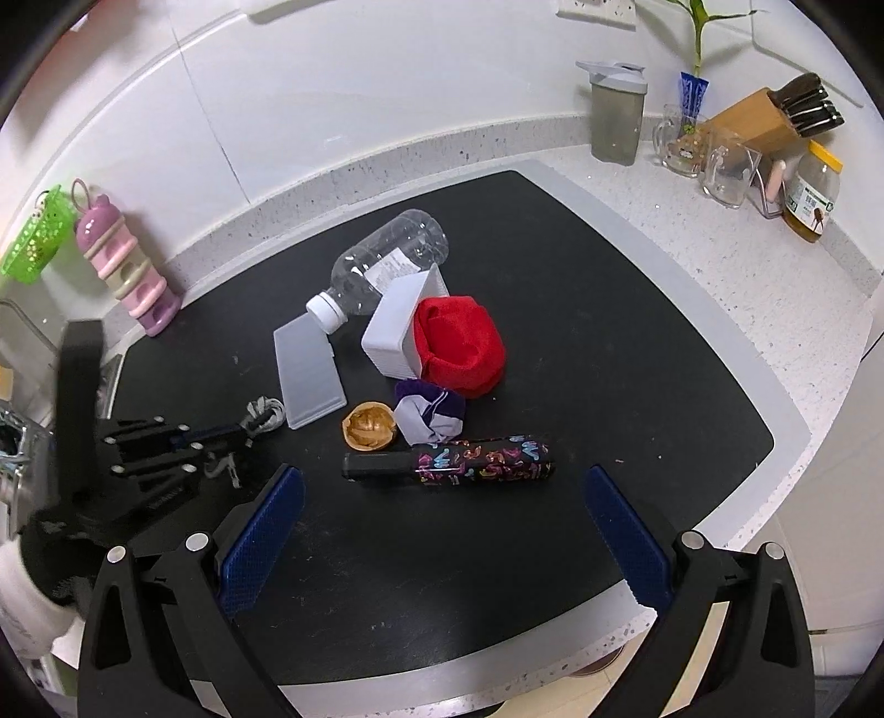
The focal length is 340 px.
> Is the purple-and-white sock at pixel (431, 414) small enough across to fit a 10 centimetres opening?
yes
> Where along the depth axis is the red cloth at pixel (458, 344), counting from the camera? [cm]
20.1 centimetres
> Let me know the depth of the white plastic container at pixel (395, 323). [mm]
213 millimetres
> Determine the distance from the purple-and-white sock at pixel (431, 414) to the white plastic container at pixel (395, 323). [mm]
64 millimetres
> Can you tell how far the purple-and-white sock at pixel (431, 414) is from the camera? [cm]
19.2 centimetres
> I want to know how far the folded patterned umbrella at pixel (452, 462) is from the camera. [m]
0.183 metres
